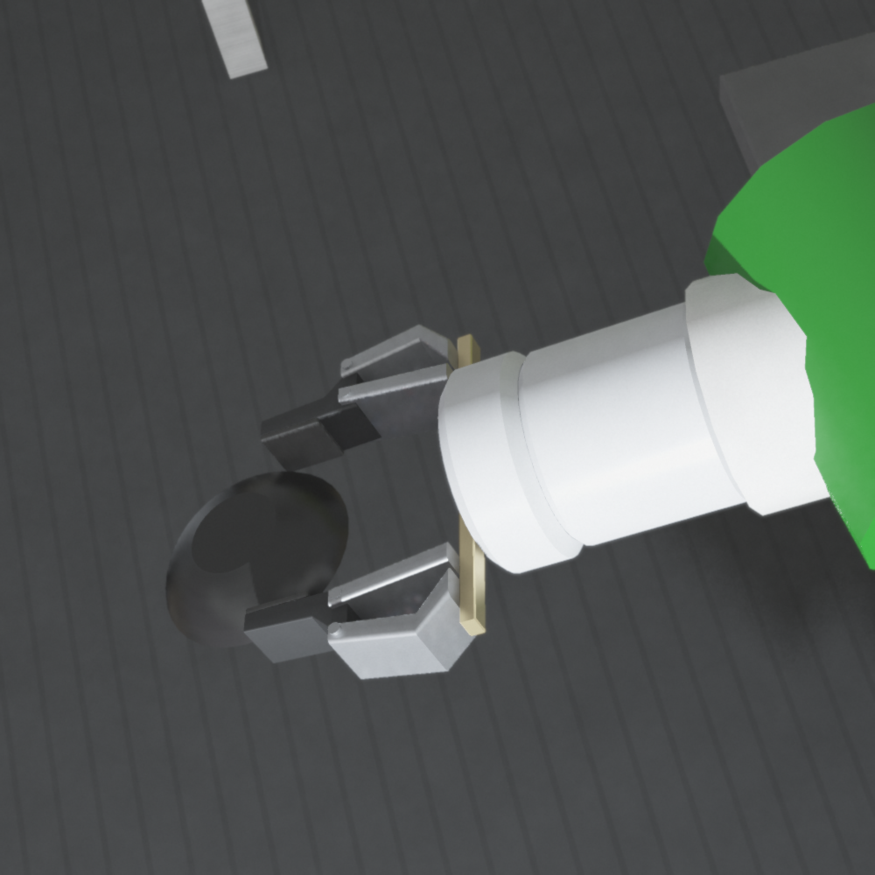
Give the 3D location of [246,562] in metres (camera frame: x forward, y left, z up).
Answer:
(0.683, 0.070, -0.046)

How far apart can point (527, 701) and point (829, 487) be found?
1.143 m

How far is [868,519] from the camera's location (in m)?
0.575

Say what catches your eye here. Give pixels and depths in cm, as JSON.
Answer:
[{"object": "bowl", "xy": [254, 553], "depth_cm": 68.3}]

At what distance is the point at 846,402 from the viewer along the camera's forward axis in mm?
576

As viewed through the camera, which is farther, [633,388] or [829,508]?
[829,508]

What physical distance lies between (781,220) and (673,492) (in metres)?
0.096

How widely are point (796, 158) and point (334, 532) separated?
21.7 centimetres

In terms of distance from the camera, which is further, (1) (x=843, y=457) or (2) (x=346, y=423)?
(2) (x=346, y=423)

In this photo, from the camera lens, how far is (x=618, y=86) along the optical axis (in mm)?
2037

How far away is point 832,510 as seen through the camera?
1.763 m

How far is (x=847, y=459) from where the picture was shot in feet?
1.896

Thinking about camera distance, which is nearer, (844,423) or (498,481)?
(844,423)

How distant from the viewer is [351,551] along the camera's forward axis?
1.812m

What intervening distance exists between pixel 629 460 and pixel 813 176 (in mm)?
109

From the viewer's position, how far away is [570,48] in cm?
207.1

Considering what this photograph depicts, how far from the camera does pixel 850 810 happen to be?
5.331 feet

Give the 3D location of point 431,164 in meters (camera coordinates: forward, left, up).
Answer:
(2.022, 0.006, 0.297)
